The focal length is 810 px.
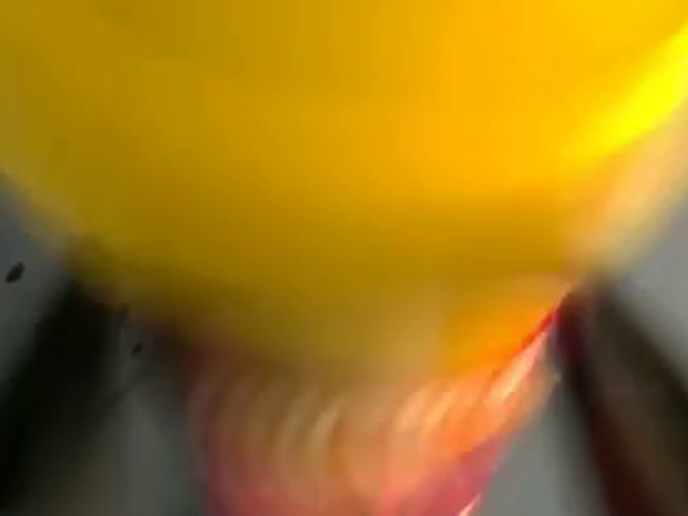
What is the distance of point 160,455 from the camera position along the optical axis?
0.833 ft

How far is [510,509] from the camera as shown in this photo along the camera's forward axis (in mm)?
244

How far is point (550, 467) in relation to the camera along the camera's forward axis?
0.25 m

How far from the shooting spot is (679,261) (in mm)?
300

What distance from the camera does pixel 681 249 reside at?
11.96 inches

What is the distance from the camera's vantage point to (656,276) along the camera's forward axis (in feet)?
0.97

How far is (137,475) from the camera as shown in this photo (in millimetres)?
250

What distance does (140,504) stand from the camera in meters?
0.24

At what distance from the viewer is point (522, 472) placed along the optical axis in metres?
0.25
